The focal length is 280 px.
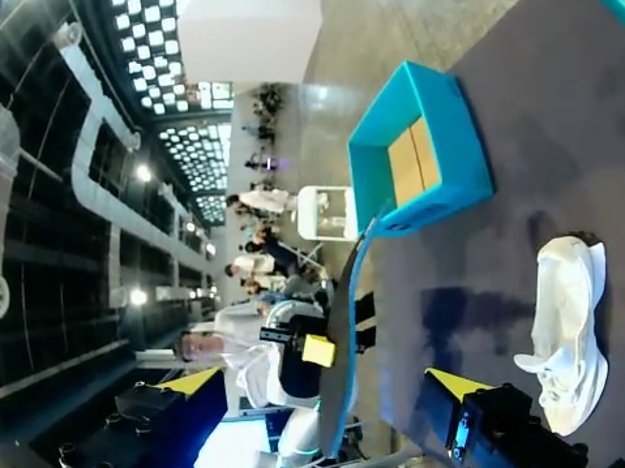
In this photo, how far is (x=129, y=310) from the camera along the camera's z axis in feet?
17.520

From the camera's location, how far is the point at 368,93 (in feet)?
8.713

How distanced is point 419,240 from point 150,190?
7641mm

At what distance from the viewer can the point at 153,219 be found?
260.94 inches

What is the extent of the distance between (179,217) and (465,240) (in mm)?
8139

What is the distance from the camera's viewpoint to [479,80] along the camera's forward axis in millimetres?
430

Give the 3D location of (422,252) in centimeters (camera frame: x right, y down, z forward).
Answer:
(28.5, 4.2, 67.5)

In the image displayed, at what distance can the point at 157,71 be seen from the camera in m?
4.864

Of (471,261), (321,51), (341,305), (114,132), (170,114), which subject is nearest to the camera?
(341,305)

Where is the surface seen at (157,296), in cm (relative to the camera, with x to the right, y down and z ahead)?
(-422.9, 154.7, 645.6)

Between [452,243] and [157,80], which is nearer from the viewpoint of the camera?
[452,243]

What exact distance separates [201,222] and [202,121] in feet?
9.544

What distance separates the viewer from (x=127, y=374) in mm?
4641

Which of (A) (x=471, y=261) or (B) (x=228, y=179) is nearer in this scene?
(A) (x=471, y=261)

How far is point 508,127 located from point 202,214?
8.090 m

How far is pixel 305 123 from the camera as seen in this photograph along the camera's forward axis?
18.068 ft

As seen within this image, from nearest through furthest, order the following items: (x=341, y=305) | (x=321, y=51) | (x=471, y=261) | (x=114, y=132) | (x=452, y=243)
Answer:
(x=341, y=305) < (x=471, y=261) < (x=452, y=243) < (x=321, y=51) < (x=114, y=132)

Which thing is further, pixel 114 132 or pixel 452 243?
pixel 114 132

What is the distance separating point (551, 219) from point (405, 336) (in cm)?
55.9

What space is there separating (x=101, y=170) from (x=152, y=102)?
2.358 metres

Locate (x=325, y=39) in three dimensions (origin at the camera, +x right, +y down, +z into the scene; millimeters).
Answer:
(179, -3518, 4026)

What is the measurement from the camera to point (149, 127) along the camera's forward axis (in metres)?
6.335

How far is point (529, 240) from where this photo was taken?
0.355 m
